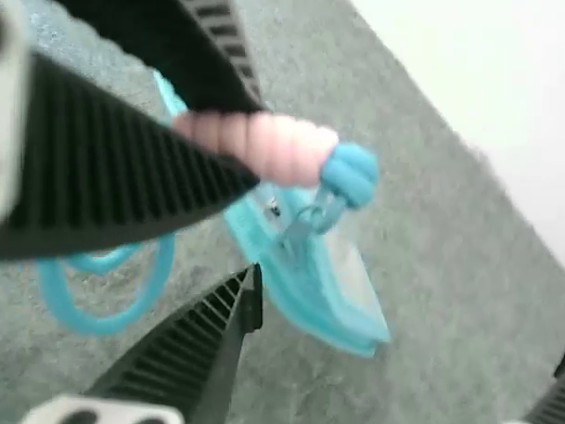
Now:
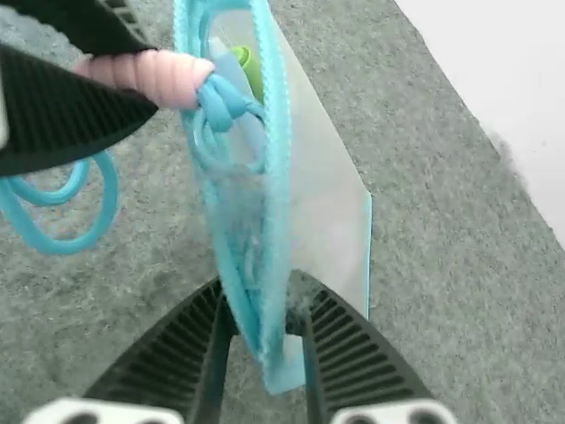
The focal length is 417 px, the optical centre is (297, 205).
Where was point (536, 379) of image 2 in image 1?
[531, 359]
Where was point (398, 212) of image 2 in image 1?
[394, 214]
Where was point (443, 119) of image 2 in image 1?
[427, 135]
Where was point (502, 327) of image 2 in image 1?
[496, 315]
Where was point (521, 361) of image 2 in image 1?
[516, 342]
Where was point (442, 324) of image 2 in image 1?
[441, 311]
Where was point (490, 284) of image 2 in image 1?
[481, 276]
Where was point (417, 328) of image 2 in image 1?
[419, 315]
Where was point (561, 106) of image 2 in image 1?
[530, 119]
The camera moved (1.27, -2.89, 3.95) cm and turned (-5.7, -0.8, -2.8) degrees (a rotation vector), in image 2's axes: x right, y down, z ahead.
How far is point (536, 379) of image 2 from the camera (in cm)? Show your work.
Match in image 1: (531, 359)
Lens distortion: small
With the camera's turn undone = (531, 359) rotated by (5.7, 0.8, 2.8) degrees = (524, 325)
Disparity in y = 325 - 379 = -54 px
Pixels from centre = 325 - 205 = 120 px
Depth = (focal length * move down - pixels from centre * move ahead) / disparity = (417 * (-2.89) - 120 * 3.95) / (-54) = (-1205.13 - 474) / (-54) = -1679.13 / (-54) = 31.1 cm
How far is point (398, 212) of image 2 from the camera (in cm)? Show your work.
Match in image 1: (394, 214)
Lens distortion: small
With the camera's turn undone = (394, 214) rotated by (5.7, 0.8, 2.8) degrees = (401, 177)
Disparity in y = 177 - 212 = -35 px
Pixels from centre = 177 - 205 = -28 px
Depth = (focal length * move down - pixels from centre * move ahead) / disparity = (417 * (-2.89) - (-28) * 3.95) / (-35) = (-1205.13 - (-110.6)) / (-35) = -1094.53 / (-35) = 31.3 cm
